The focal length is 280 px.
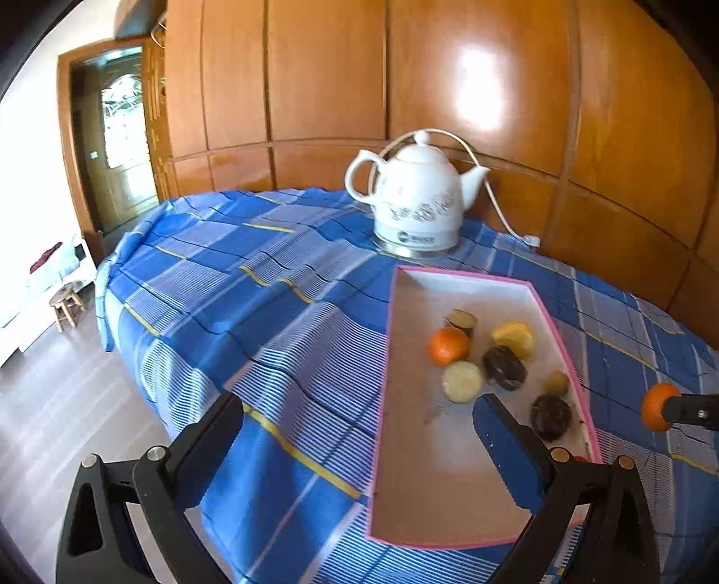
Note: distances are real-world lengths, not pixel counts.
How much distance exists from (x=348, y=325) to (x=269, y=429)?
14.8 centimetres

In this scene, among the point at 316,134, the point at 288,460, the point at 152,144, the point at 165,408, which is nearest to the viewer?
the point at 288,460

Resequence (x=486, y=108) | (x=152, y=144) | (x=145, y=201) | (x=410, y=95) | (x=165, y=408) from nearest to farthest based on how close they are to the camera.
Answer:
1. (x=165, y=408)
2. (x=486, y=108)
3. (x=410, y=95)
4. (x=152, y=144)
5. (x=145, y=201)

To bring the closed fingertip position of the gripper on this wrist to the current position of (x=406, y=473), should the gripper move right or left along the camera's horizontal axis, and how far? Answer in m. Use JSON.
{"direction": "right", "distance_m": 0.036}

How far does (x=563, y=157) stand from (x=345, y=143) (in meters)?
0.502

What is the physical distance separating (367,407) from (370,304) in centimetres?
14.1

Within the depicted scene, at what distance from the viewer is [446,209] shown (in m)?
0.382

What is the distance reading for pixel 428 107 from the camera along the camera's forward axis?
44.0cm

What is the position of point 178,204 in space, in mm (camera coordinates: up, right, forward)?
(328, -538, 655)

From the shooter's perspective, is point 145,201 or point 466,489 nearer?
point 466,489

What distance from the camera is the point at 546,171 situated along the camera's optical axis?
1.289ft

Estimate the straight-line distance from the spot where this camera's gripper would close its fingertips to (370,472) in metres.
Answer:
0.104

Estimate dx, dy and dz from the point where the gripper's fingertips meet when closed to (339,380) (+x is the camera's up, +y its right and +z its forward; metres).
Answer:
(-0.026, -0.016, 0.118)

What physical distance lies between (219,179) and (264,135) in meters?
0.329

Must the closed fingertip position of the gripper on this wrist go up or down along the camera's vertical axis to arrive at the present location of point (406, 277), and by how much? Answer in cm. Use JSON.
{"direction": "up", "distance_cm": 8.1}

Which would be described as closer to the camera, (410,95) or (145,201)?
(410,95)

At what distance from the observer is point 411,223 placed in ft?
1.299

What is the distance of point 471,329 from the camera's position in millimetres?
265

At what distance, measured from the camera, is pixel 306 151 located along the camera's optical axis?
65.5 cm

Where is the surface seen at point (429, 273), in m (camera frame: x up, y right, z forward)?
(0.052, 0.092, 0.344)

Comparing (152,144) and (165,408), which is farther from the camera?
(152,144)

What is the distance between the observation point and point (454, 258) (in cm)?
42.9

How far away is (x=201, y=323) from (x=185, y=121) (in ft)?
3.667

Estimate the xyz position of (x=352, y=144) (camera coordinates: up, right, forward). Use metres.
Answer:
(0.413, -0.013, 0.584)

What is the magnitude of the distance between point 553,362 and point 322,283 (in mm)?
303

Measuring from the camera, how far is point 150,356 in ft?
0.879

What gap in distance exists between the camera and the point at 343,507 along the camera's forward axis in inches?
6.53
